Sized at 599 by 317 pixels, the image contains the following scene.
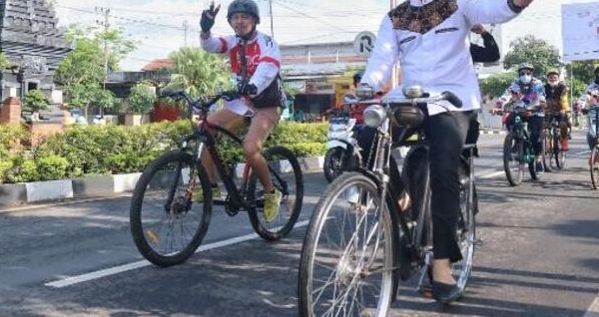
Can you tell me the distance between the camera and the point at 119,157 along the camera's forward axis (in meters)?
10.8

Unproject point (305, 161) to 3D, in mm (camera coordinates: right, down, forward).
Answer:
(134, 70, 14404)

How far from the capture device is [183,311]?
373 cm

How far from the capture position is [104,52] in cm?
5211

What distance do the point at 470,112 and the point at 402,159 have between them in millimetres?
472

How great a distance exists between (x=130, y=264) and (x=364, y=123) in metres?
2.42

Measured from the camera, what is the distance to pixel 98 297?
4012mm

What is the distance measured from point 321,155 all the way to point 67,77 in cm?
3588

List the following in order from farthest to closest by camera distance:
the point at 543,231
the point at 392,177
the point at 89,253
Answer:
the point at 543,231, the point at 89,253, the point at 392,177

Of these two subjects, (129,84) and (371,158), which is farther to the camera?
(129,84)

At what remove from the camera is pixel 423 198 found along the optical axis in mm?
3426

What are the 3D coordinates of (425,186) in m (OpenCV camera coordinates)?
(0.62, 0.14, 3.44)

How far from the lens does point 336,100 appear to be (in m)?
15.9

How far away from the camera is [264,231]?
5.65 meters

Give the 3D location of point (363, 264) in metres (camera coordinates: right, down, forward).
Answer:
(0.27, 0.45, 2.97)

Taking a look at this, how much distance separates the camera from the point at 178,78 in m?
40.3

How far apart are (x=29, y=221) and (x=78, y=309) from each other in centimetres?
340

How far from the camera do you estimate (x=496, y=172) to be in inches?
477

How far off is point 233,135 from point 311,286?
9.14 ft

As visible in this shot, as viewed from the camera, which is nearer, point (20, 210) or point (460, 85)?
point (460, 85)

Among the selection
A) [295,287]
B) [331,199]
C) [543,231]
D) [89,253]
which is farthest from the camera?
[543,231]

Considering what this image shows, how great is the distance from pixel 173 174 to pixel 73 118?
31.3 metres

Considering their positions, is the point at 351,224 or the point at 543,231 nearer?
the point at 351,224
